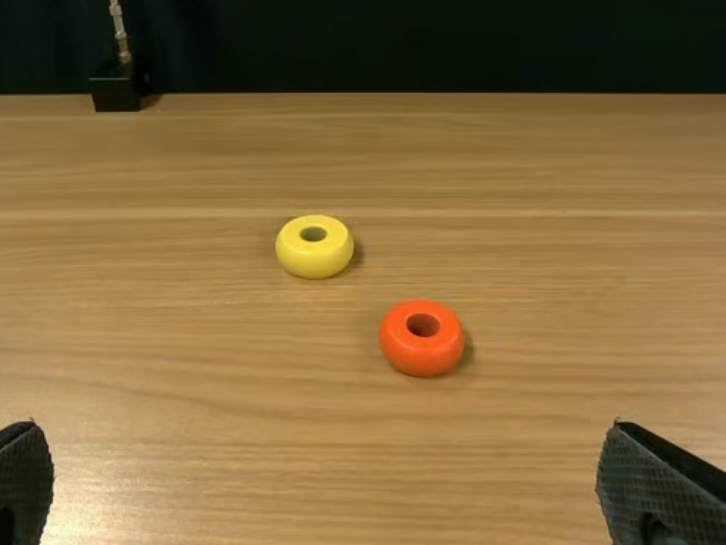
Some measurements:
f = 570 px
nearer the camera? point (725, 125) or point (424, 510) -> Measured from the camera, the closer of point (725, 125) and point (424, 510) is point (424, 510).
nearer the camera? point (673, 177) or point (131, 286) -> Measured from the camera, the closer of point (673, 177) and point (131, 286) is point (131, 286).
nearer the camera? point (373, 413) or point (712, 30) -> Measured from the camera, the closer of point (373, 413) and point (712, 30) is point (373, 413).
Point (118, 140) is less than 30 in from camera, true? -> yes
